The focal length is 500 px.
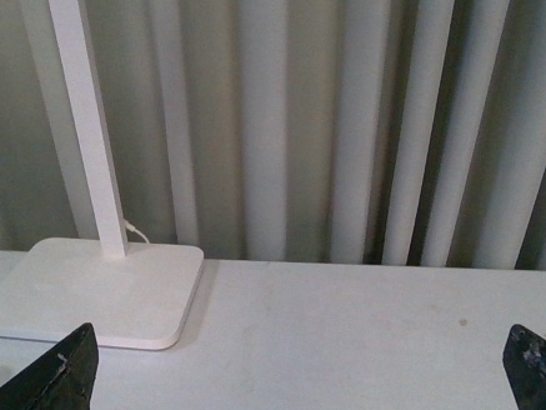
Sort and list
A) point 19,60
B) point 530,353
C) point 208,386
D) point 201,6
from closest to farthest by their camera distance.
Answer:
1. point 530,353
2. point 208,386
3. point 201,6
4. point 19,60

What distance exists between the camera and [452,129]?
0.52 metres

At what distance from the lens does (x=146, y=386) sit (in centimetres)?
42.1

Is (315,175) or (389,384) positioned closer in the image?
(389,384)

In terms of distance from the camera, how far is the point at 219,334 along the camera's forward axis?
1.575ft

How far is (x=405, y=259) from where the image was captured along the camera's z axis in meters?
0.61

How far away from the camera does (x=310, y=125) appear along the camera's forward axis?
57.3 centimetres

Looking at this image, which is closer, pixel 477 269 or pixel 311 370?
pixel 311 370

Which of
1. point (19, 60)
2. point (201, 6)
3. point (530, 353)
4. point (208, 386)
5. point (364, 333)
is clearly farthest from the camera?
point (19, 60)

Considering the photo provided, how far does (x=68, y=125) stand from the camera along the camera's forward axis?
0.56 meters

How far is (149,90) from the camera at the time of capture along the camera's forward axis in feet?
1.86

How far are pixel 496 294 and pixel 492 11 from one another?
0.28m

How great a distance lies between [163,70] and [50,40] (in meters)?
0.12

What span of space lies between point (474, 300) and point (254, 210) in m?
0.27

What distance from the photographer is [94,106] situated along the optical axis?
468 millimetres

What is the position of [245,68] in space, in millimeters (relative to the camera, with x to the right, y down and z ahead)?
(-30, -145, 532)

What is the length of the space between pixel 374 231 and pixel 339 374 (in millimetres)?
227

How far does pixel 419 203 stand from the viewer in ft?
1.95

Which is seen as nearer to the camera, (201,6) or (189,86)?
(201,6)

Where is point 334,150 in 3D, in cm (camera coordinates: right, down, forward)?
(7.0, -6.2, 57.9)

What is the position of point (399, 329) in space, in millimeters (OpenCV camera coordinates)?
(123, 122, 489)

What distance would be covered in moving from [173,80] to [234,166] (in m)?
0.13

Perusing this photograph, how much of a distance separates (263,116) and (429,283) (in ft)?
0.85
